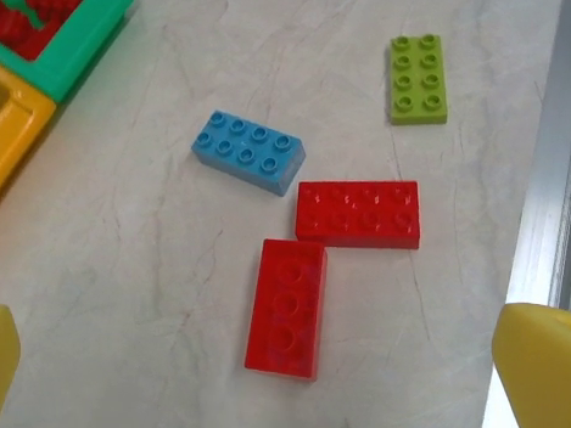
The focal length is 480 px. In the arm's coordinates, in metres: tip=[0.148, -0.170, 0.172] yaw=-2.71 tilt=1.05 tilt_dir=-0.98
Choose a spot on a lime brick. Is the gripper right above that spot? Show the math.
Lime brick: at (419, 99)
Going straight down, the gripper lands at: (345, 405)
Gap right in the image: about 0.064 m
Gap up in the image: about 0.162 m
Image right, in the arm's axes = (cos(yaw), sin(yaw)) = (cos(-2.71), sin(-2.71)) = (-0.908, -0.418)
Image up, in the arm's axes = (-sin(yaw), cos(yaw)) = (0.418, -0.908)
Move = gap right * image right + gap up * image up = 0.064 * (-0.908, -0.418) + 0.162 * (0.418, -0.908) = (0.010, -0.174) m
Goal = tip + move = (0.148, -0.170) + (0.010, -0.174) = (0.158, -0.344) m
Length of the move = sqrt(0.010^2 + (-0.174)^2) = 0.174 m
Lined up (within 0.02 m)? 0.174 >= 0.02, so no
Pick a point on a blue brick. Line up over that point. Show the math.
Blue brick: at (264, 157)
Going straight down, the gripper lands at: (345, 405)
Gap right in the image: about -0.029 m
Gap up in the image: about 0.128 m
Image right, in the arm's axes = (cos(yaw), sin(yaw)) = (cos(-2.71), sin(-2.71)) = (-0.908, -0.418)
Image up, in the arm's axes = (-sin(yaw), cos(yaw)) = (0.418, -0.908)
Move = gap right * image right + gap up * image up = -0.029 * (-0.908, -0.418) + 0.128 * (0.418, -0.908) = (0.080, -0.104) m
Goal = tip + move = (0.148, -0.170) + (0.080, -0.104) = (0.228, -0.274) m
Length of the move = sqrt(0.080^2 + (-0.104)^2) = 0.131 m
Lined up already (within 0.02 m)? 0.131 >= 0.02, so no
